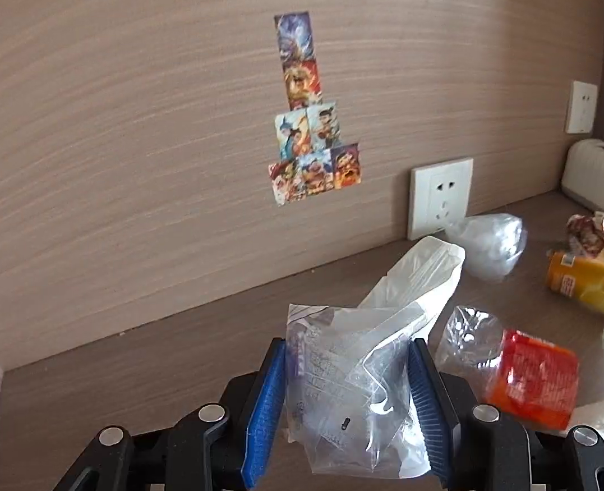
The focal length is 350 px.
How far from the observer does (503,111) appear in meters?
0.331

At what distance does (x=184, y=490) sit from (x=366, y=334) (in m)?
0.079

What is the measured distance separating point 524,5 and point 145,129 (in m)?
0.410

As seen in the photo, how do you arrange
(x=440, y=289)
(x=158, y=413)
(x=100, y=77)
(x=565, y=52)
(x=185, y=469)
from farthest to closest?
(x=565, y=52), (x=158, y=413), (x=100, y=77), (x=440, y=289), (x=185, y=469)

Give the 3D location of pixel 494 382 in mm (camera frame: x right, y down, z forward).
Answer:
(114, 82, 172)

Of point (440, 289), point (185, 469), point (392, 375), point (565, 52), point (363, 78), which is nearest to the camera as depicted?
point (185, 469)

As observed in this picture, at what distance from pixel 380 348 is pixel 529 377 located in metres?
0.132

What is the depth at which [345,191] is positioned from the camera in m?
0.321

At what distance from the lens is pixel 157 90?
22.1 cm

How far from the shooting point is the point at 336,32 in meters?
0.240

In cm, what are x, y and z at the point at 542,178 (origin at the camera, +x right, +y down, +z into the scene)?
(35.1, -10.7, 41.4)

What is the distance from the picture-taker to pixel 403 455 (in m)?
0.100

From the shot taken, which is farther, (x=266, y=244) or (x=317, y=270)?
(x=317, y=270)

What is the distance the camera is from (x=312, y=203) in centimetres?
31.6

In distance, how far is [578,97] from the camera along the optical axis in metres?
0.352

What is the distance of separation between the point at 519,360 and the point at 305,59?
0.873 feet

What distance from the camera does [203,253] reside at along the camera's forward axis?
303 mm

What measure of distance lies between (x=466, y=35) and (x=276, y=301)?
1.063ft

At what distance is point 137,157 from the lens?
0.790 ft

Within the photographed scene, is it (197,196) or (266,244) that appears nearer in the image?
(197,196)

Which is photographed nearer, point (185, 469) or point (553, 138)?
point (185, 469)

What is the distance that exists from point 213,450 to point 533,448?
0.250ft

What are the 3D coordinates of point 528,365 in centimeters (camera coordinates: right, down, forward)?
(13.9, 7.4, 17.0)
